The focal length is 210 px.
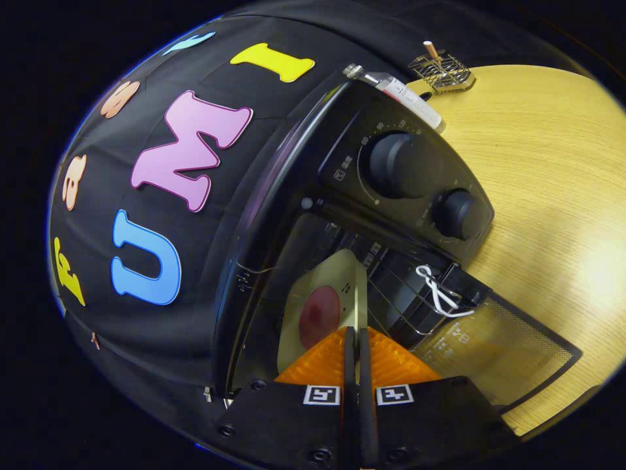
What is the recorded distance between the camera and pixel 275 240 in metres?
0.089

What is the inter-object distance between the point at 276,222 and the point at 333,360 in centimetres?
8.3

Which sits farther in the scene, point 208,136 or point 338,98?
point 208,136

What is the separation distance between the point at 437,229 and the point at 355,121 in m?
0.089

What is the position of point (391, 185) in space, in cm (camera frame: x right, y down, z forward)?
(3.3, -2.5, 8.6)

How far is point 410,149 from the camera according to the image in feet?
0.265

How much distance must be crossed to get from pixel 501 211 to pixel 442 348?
17.0 cm

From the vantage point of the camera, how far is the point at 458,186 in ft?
0.357

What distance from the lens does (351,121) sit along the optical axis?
0.078 meters

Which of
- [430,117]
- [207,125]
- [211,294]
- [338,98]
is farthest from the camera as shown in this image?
[211,294]

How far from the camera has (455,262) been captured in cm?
13.8

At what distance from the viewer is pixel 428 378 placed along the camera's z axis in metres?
0.062

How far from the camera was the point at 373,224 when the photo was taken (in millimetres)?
103

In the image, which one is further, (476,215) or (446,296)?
(446,296)

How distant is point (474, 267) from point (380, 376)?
6.40 inches

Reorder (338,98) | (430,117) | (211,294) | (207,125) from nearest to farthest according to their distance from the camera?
(338,98)
(430,117)
(207,125)
(211,294)

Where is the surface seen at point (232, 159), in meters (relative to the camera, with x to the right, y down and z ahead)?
(-0.234, -0.237, 0.535)

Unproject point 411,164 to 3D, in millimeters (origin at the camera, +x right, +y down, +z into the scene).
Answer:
(42, -37, 83)

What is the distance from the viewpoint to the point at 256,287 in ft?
0.310

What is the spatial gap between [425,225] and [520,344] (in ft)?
0.466

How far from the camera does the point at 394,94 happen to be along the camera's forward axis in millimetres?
222

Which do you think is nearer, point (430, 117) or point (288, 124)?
point (430, 117)

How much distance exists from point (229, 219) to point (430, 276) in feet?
1.810
